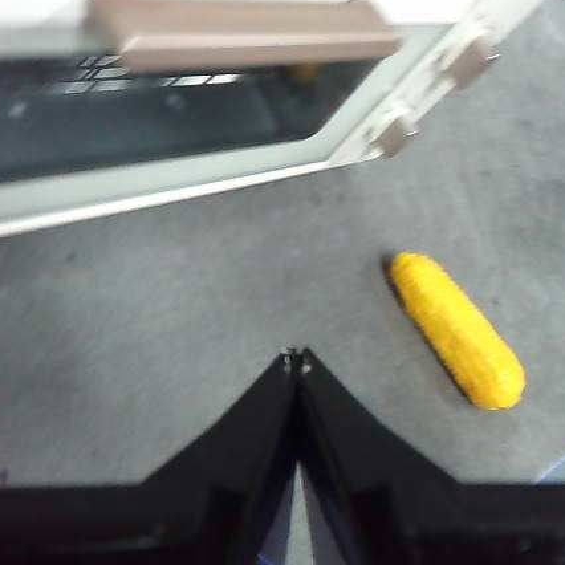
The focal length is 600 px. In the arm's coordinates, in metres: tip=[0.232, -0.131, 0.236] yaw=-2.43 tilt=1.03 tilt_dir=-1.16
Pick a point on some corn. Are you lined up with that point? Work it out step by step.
Corn: pixel (454, 330)
Where the gripper would land, going straight down: (94, 548)
Error right in the picture ≈ 0.219 m
Error up in the picture ≈ 0.149 m
Picture right, in the arm's axes = (cos(yaw), sin(yaw)) = (cos(-2.43), sin(-2.43)) = (-0.757, -0.653)
Picture up, in the arm's axes = (-sin(yaw), cos(yaw)) = (0.653, -0.757)
Move = error right × picture right + error up × picture up = 0.219 × (-0.757, -0.653) + 0.149 × (0.653, -0.757) = (-0.068, -0.256) m
Goal = tip + move = (0.232, -0.131) + (-0.068, -0.256) = (0.164, -0.387) m
Distance to move = √((-0.068)² + (-0.256)²) = 0.265 m
Lined up (within 0.02 m)? 0.265 ≥ 0.02, so no
